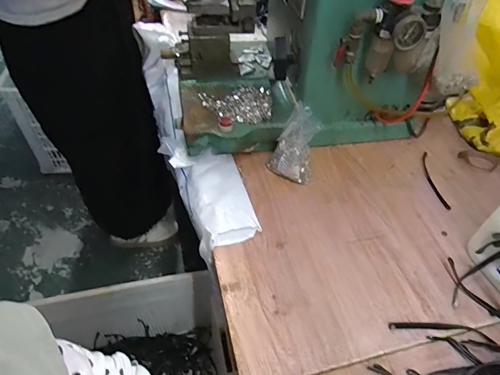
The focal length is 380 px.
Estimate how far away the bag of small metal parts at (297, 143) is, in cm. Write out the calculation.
Edge pixels: (309, 107), (280, 177)
Physical size ≈ 12.0 cm
Apparent size = sqrt((309 - 280)^2 + (177 - 107)^2) = 76 px
Depth = focal length * physical size / apparent size = 380 * 12.0 / 76 = 60.0 cm
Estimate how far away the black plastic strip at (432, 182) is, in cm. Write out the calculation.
Edge pixels: (422, 153), (448, 211)
Physical size ≈ 10.8 cm
Apparent size = sqrt((448 - 422)^2 + (211 - 153)^2) = 64 px
Depth = focal length * physical size / apparent size = 380 * 10.8 / 64 = 64.1 cm
